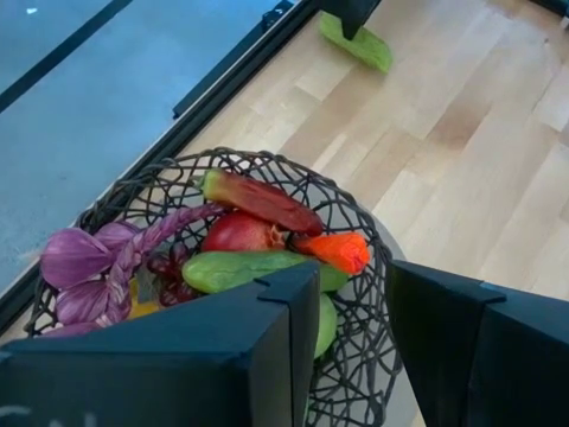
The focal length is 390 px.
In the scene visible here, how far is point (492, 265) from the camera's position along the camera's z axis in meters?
0.43

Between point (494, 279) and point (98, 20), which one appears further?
point (98, 20)

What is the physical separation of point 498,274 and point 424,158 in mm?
167

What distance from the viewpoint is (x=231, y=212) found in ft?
1.24

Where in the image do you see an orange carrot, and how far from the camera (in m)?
[337, 252], 0.329 m

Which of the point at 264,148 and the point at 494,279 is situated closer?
the point at 494,279

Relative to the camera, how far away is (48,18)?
1653 mm

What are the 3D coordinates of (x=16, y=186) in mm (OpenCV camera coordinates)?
(-935, -93, 1412)

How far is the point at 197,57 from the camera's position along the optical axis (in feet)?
5.20

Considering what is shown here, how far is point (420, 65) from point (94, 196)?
122.0 cm

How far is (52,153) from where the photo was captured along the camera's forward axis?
1.45 metres

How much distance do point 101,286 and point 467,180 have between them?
417 mm

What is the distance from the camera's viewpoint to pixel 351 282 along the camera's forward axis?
1.309ft

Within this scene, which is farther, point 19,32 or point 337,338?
point 19,32

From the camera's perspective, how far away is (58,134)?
1479mm

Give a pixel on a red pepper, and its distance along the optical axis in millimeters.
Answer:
[260, 198], 372 millimeters

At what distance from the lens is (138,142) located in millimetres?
1456

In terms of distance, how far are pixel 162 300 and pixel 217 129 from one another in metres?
0.25

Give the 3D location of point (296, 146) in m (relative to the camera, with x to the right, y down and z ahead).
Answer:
(0.017, -0.086, 0.495)
